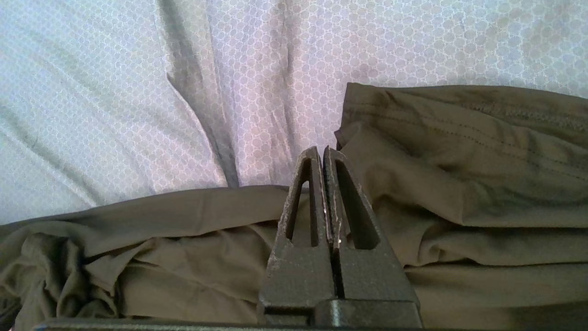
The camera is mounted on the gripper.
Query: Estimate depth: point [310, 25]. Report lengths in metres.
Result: approximately 0.248 metres
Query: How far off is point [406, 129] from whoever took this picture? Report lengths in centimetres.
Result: approximately 20.6 centimetres
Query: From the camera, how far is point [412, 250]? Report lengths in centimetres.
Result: approximately 18.7 centimetres
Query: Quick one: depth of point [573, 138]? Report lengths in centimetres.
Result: approximately 18.3 centimetres
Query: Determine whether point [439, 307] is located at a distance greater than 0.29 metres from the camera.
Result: no
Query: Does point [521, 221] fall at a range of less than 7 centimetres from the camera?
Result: no
